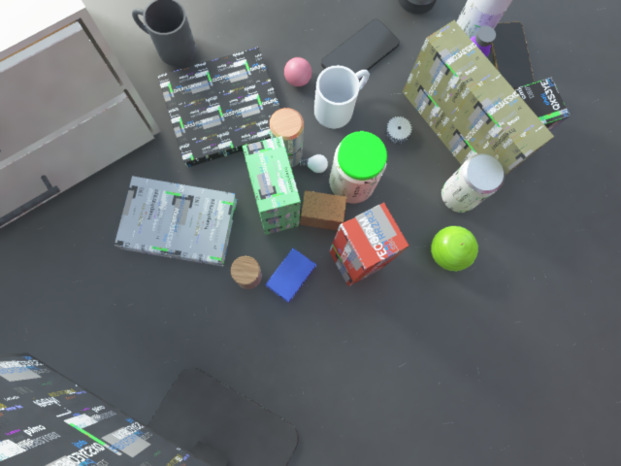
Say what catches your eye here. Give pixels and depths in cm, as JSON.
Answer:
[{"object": "bulb", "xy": [315, 163], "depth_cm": 86.1}, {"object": "ball", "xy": [298, 72], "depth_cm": 88.0}]

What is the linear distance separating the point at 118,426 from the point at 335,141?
0.572 metres

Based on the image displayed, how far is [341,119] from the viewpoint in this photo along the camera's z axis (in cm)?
87.8

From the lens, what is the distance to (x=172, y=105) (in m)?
0.880

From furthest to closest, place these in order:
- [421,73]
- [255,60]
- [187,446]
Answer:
[255,60], [421,73], [187,446]

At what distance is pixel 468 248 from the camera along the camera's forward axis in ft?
2.625

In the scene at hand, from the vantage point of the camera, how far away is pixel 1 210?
790 mm

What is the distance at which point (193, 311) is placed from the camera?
828mm

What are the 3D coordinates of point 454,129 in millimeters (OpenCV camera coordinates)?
(246, -177, 851)

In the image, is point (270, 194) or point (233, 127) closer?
point (270, 194)

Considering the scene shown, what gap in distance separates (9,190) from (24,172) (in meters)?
0.045

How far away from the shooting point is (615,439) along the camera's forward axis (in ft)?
2.657

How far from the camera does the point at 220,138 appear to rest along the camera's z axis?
87.0cm

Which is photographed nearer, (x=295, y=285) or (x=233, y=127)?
(x=295, y=285)

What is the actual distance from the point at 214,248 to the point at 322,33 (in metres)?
0.463

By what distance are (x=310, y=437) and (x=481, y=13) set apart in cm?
75.1

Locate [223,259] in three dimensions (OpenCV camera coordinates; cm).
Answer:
(-14.8, 4.5, 84.8)

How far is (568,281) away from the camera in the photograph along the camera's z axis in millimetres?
864
